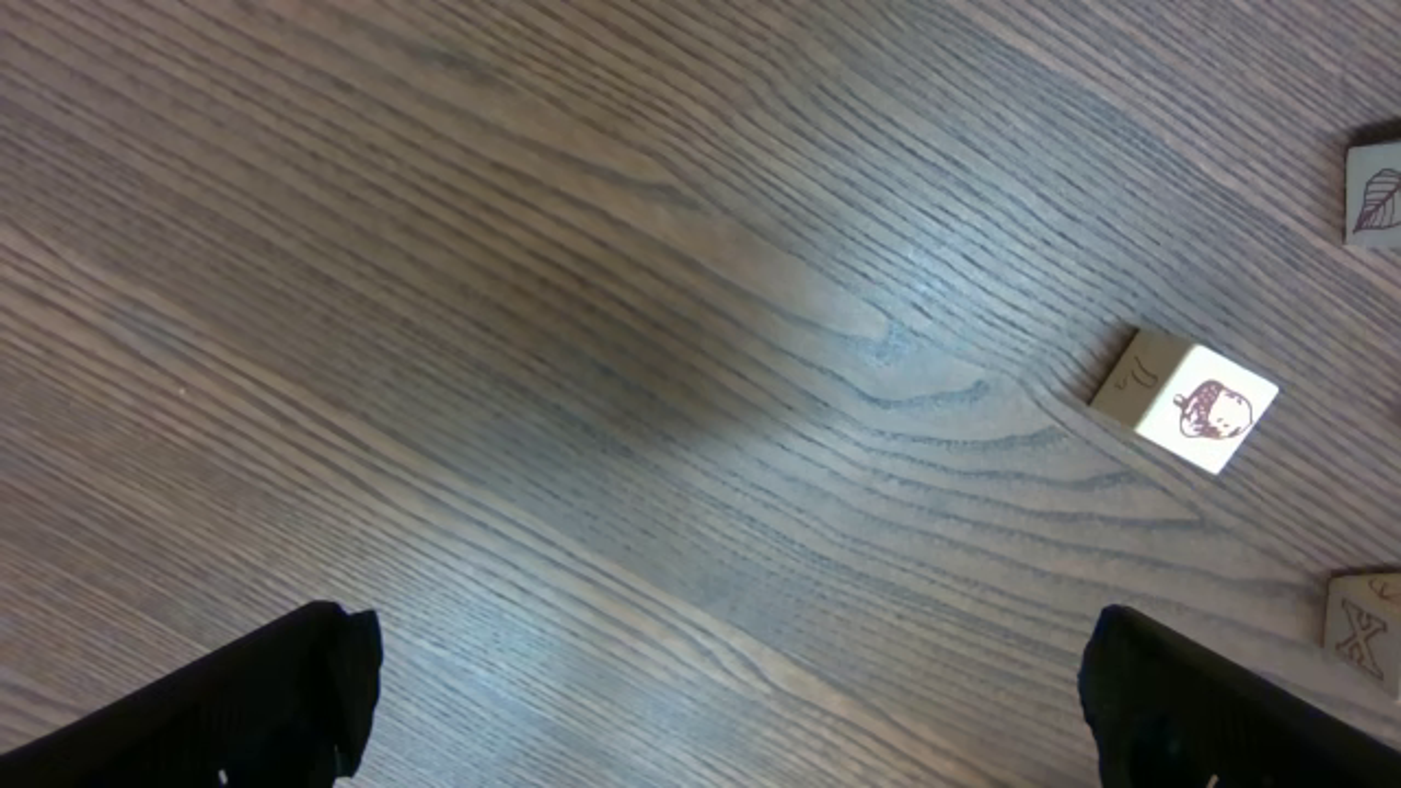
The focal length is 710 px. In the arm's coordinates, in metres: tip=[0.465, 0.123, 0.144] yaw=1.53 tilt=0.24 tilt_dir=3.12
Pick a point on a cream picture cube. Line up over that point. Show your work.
Cream picture cube: pixel (1364, 594)
Spot straight below the gripper: (703, 403)
Offset right in the picture ≈ 0.226 m
Offset up in the picture ≈ -0.061 m
Picture right, in the arm's axes = (cos(yaw), sin(yaw)) = (cos(1.53), sin(1.53)) = (0.041, 0.999)
Picture up, in the arm's axes = (-sin(yaw), cos(yaw)) = (-0.999, 0.041)
Move = offset right * picture right + offset up * picture up = 0.226 * (0.041, 0.999) + (-0.061) * (-0.999, 0.041) = (0.070, 0.223) m
New position = tip + move = (0.465, 0.123) + (0.070, 0.223) = (0.535, 0.346) m
Distance to move = sqrt(0.070^2 + 0.223^2) = 0.234 m
Lined up before moving (within 0.02 m)? 0.234 >= 0.02, so no
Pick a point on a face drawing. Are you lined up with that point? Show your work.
Face drawing: pixel (1218, 414)
Spot straight below the gripper: (703, 403)
Offset right in the picture ≈ 0.151 m
Offset up in the picture ≈ 0.006 m
Picture right, in the arm's axes = (cos(yaw), sin(yaw)) = (cos(1.53), sin(1.53)) = (0.041, 0.999)
Picture up, in the arm's axes = (-sin(yaw), cos(yaw)) = (-0.999, 0.041)
Move = offset right * picture right + offset up * picture up = 0.151 * (0.041, 0.999) + 0.006 * (-0.999, 0.041) = (0.000, 0.151) m
New position = tip + move = (0.465, 0.123) + (0.000, 0.151) = (0.465, 0.274) m
Distance to move = sqrt(0.000^2 + 0.151^2) = 0.151 m
Lined up (within 0.02 m)? 0.151 >= 0.02, so no
